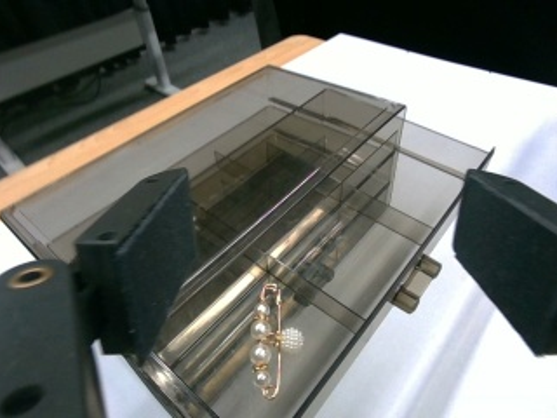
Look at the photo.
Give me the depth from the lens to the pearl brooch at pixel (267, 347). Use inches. approx. 7.1 inches
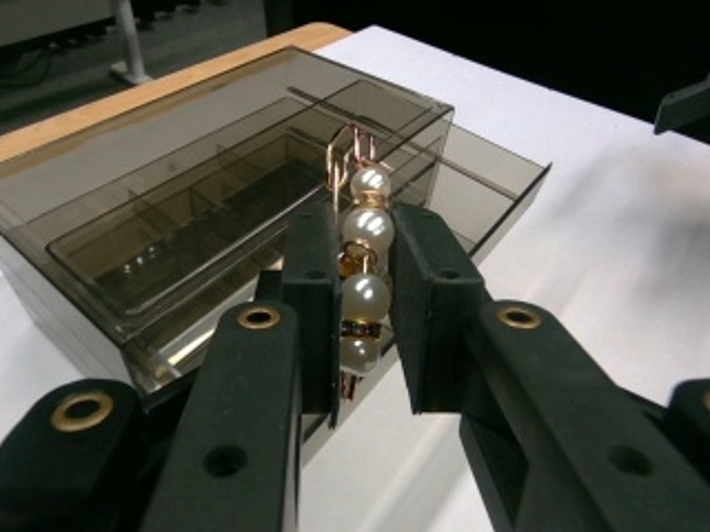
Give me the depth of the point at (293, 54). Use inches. approx. 13.2 inches
